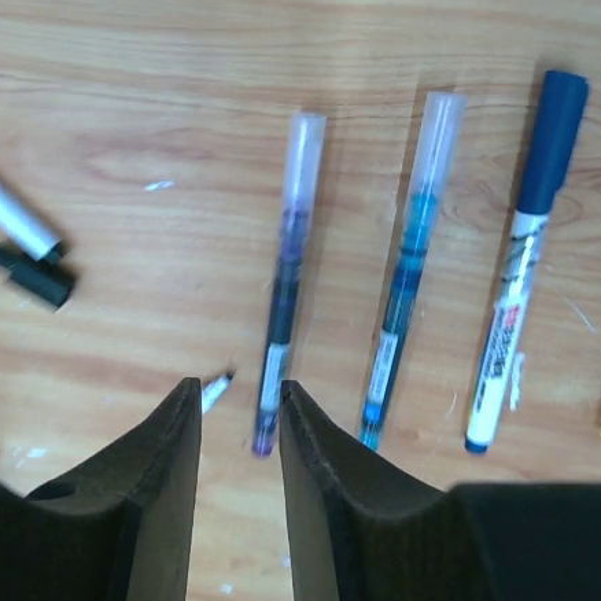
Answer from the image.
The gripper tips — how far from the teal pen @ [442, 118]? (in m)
0.104 m
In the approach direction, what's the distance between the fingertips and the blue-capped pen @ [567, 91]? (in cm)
6.8 cm
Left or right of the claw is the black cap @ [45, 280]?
left
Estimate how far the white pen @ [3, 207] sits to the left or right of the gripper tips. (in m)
left 0.083 m
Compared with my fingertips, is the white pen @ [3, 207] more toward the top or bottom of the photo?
top
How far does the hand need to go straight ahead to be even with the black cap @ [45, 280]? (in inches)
2.5 in
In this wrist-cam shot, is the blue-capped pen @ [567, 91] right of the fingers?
yes
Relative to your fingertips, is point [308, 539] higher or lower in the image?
lower
